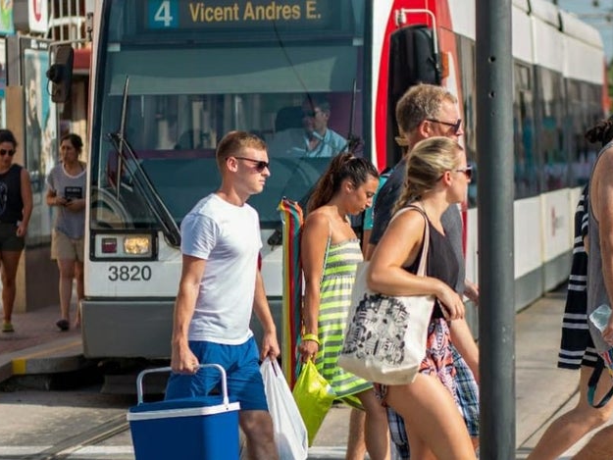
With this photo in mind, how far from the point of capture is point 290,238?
1667 cm

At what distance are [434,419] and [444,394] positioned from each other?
0.14 m

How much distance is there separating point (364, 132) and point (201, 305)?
7597mm

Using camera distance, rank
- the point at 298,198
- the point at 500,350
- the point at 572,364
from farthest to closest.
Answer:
1. the point at 298,198
2. the point at 572,364
3. the point at 500,350

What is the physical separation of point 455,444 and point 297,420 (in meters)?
2.70

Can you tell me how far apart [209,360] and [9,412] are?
28.7 feet

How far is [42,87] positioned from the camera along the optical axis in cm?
3804

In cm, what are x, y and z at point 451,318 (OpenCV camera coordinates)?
(52, 31, 1247)

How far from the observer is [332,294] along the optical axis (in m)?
16.0

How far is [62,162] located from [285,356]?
14051 mm

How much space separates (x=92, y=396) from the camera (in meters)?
24.7

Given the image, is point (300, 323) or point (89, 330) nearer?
point (300, 323)

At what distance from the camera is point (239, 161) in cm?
1474

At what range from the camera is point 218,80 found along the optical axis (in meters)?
22.7

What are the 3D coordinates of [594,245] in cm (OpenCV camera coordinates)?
(113, 6, 1377)

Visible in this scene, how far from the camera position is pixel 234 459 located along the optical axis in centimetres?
1334

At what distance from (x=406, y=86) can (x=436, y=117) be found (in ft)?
24.9

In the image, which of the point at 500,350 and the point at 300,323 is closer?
the point at 500,350

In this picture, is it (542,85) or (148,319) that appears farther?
(542,85)

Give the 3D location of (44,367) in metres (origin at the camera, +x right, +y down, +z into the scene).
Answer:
(-1.91, 1.00, 25.52)

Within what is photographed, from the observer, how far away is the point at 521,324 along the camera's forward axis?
108 ft

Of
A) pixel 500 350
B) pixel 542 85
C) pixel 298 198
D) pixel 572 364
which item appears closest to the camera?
pixel 500 350

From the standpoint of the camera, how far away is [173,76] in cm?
2275
